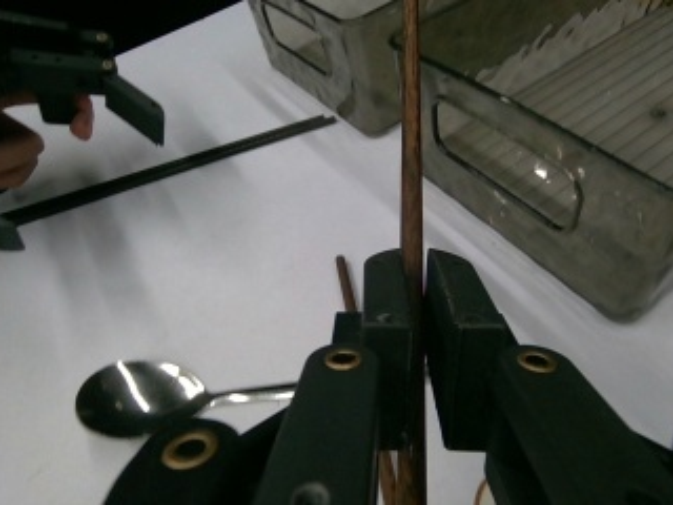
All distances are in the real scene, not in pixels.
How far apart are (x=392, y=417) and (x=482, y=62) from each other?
0.242 m

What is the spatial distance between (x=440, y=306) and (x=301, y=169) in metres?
0.222

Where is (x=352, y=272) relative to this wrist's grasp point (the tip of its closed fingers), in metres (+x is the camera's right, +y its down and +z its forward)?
(-0.008, 0.004, 0.119)

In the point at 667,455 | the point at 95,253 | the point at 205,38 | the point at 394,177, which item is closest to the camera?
the point at 667,455

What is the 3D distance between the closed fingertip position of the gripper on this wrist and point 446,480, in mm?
94

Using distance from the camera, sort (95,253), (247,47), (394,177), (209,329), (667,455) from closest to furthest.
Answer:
1. (667,455)
2. (209,329)
3. (394,177)
4. (95,253)
5. (247,47)

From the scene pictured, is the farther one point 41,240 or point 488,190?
point 41,240

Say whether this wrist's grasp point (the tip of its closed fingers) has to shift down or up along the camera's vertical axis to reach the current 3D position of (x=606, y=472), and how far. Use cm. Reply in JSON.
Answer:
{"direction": "down", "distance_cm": 1.7}

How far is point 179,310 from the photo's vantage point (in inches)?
9.53

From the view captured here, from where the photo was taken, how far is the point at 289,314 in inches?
8.82

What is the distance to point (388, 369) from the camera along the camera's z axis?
2.83 inches

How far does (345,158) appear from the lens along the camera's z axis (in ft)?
0.944

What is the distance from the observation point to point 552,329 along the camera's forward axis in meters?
0.186

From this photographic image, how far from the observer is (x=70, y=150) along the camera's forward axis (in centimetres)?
36.9

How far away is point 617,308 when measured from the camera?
0.578 ft

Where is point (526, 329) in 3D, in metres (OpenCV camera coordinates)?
(0.081, 0.033, 0.189)

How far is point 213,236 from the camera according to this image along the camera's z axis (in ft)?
0.890

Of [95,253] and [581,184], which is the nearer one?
[581,184]

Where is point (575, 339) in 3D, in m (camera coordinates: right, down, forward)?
(0.098, 0.036, 0.181)

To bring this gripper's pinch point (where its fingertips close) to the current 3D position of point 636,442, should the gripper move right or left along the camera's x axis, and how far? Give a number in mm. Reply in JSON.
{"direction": "right", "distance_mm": 17}

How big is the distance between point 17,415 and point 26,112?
30.0cm

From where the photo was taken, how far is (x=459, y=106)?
0.192m

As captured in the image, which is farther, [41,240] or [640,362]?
[41,240]

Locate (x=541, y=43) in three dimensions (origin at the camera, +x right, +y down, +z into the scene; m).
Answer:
(0.127, -0.130, 0.274)

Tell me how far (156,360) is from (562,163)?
7.82 inches

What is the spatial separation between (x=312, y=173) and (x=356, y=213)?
0.049 m

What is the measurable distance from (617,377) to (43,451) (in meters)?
0.244
